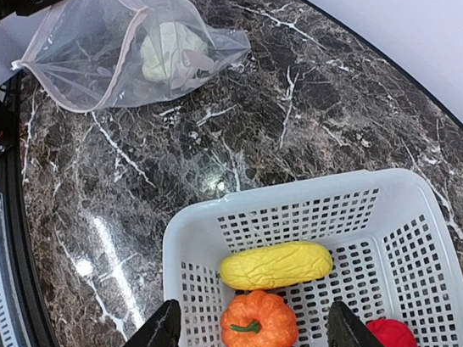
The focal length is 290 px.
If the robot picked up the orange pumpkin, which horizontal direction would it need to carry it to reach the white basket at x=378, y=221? right
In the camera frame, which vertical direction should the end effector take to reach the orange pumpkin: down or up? down
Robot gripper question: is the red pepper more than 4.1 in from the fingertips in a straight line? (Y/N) Y
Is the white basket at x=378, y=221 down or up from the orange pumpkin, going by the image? up
